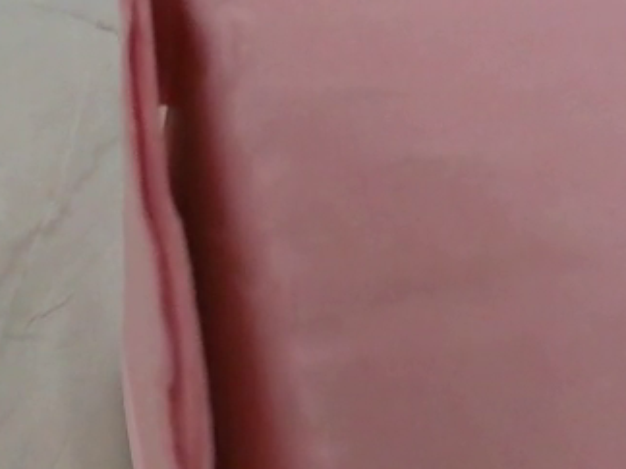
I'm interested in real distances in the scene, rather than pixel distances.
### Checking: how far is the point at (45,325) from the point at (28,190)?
2.7 cm

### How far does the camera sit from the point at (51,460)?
12.4 cm

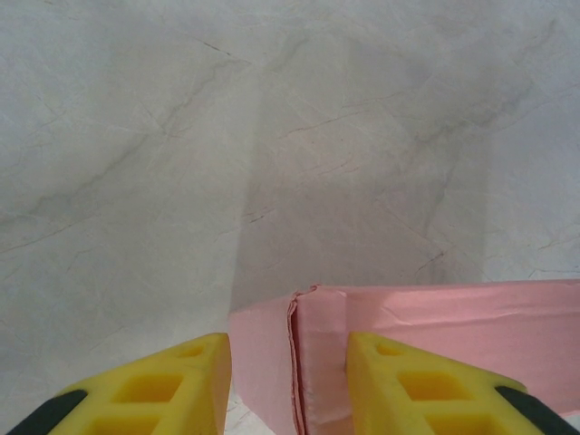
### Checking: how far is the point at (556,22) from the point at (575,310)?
36.6 cm

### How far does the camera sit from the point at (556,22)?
35.1 cm

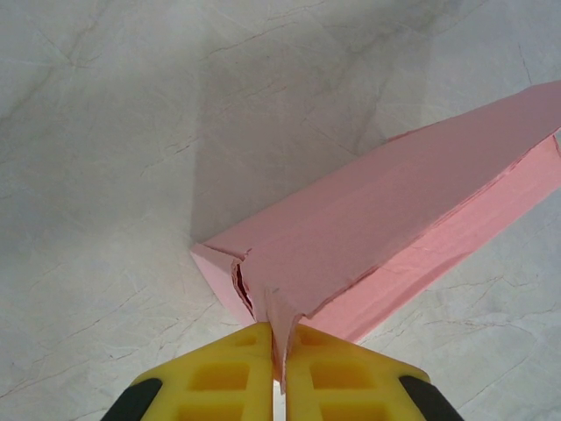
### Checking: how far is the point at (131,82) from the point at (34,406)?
17.2 cm

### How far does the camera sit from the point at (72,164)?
17.8 cm

